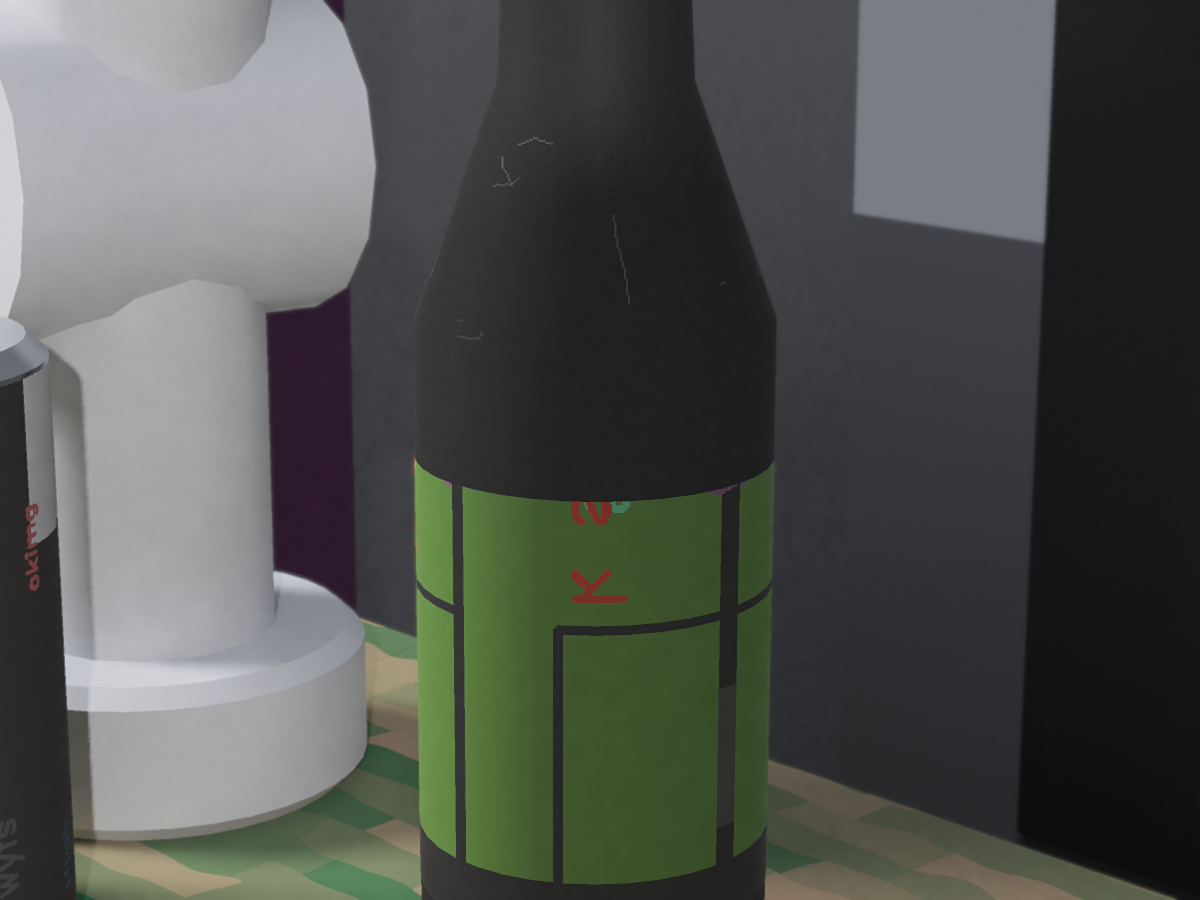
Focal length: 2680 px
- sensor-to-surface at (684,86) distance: 425 mm
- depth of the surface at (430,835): 453 mm
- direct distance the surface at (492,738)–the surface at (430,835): 28 mm
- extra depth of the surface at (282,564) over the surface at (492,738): 1216 mm
